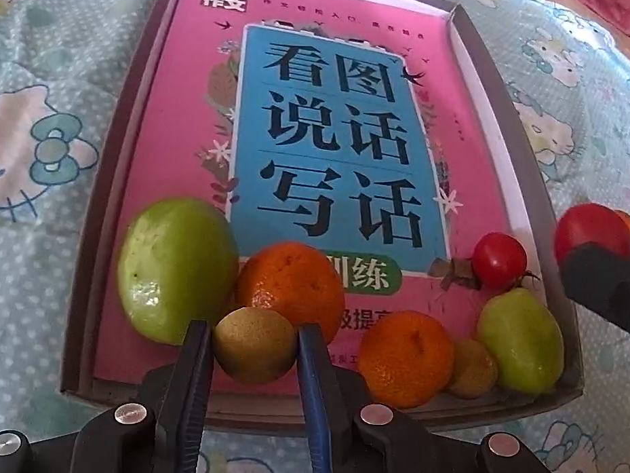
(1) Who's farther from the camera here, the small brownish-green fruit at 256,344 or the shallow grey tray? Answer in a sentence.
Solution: In terms of distance to the camera, between the small brownish-green fruit at 256,344 and the shallow grey tray the larger belongs to the shallow grey tray.
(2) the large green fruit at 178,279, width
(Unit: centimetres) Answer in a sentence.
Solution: The true width of the large green fruit at 178,279 is 4.2 cm.
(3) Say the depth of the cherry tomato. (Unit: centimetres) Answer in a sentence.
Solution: From the viewpoint of this photo, the cherry tomato is 18.0 cm away.
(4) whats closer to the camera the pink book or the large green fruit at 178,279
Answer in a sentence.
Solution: In this photo, of the pink book and the large green fruit at 178,279, the one closer to the camera is the large green fruit.
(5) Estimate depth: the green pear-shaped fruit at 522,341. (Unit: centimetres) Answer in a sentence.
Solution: The camera is separated from the green pear-shaped fruit at 522,341 by 14.7 cm.
